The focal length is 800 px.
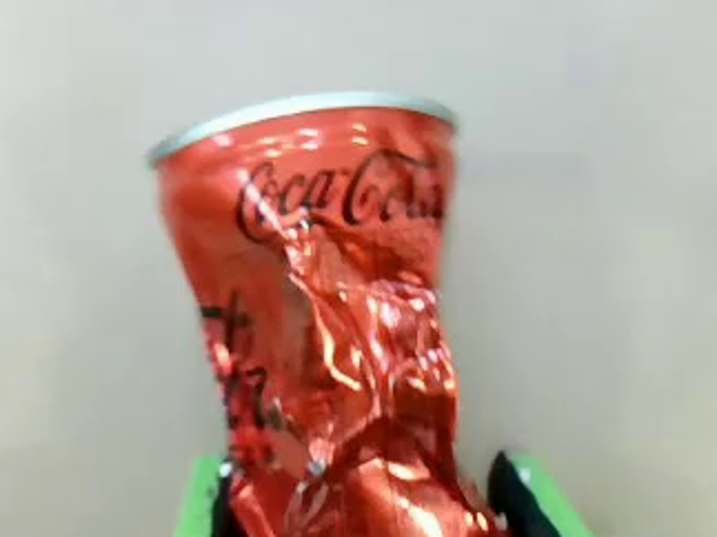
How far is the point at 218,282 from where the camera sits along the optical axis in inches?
4.51

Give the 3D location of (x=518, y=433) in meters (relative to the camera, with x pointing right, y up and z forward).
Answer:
(0.032, -0.033, 0.161)

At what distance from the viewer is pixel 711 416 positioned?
162mm

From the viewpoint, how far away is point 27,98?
15.9cm

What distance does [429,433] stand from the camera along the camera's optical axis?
113 millimetres

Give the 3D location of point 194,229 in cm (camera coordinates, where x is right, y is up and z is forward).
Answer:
(-2.3, 0.6, 11.5)

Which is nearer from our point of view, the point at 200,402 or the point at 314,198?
the point at 314,198

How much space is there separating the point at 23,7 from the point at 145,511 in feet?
0.361

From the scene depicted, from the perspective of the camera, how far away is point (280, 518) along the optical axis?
111mm

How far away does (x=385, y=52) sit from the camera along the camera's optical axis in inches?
6.39

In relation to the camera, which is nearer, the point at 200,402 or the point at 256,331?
the point at 256,331

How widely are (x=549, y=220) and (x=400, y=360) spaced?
0.064 meters

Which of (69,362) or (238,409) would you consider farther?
(69,362)

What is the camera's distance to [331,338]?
0.110 metres

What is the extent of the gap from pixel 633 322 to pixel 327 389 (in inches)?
3.17

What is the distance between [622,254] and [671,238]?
0.46 inches

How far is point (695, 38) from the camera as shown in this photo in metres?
0.165

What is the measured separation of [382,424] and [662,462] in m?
0.082

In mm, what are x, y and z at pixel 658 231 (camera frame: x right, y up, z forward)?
(63, 8, 163)

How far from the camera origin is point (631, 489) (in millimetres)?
161
